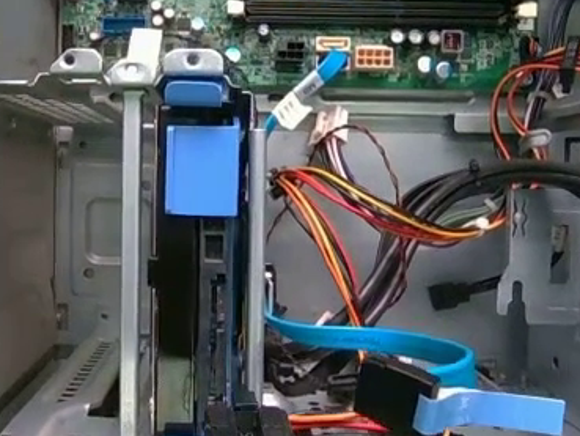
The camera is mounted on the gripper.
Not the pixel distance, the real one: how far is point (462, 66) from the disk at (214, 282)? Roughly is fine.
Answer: 8 in.
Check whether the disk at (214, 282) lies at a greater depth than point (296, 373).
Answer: Nope.
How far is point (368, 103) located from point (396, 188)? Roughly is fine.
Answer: 2 in.
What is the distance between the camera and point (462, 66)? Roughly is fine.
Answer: 13 in.
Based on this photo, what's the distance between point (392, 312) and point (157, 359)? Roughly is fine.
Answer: 7 in.
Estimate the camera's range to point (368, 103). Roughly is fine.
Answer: 13 in.
